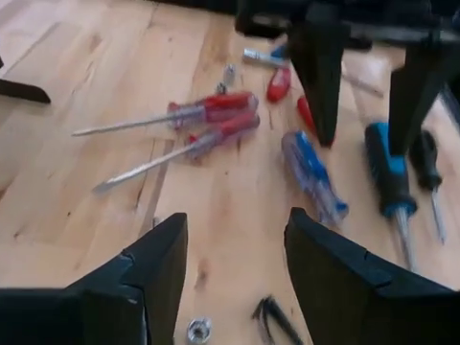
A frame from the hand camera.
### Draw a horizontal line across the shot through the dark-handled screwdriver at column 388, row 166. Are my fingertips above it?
No.

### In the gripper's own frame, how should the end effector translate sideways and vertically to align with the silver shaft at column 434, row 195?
To line the gripper up with the silver shaft at column 434, row 195 in its own frame, it should move 9 in to the right and 3 in down.

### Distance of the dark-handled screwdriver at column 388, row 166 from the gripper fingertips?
The gap between the jaw tips and the dark-handled screwdriver at column 388, row 166 is about 10 in.

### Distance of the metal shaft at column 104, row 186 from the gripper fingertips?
The gap between the jaw tips and the metal shaft at column 104, row 186 is about 8 in.

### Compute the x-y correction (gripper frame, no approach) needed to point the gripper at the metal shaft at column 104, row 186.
The sideways and vertical offset from the gripper's axis to the metal shaft at column 104, row 186 is 4 in to the left and 2 in down.

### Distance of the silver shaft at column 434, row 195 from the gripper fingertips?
The gap between the jaw tips and the silver shaft at column 434, row 195 is about 12 in.

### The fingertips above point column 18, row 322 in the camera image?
Yes.

